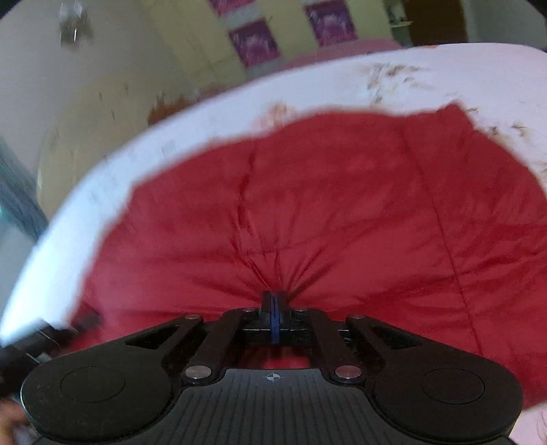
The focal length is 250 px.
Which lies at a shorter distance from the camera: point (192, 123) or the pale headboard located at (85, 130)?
Point (192, 123)
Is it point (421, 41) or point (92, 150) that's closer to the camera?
Point (92, 150)
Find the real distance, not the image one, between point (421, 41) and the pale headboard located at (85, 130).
About 327.7cm
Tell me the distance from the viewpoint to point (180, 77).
About 205.8cm
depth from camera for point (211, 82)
About 226.4cm
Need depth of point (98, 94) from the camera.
About 116.9cm
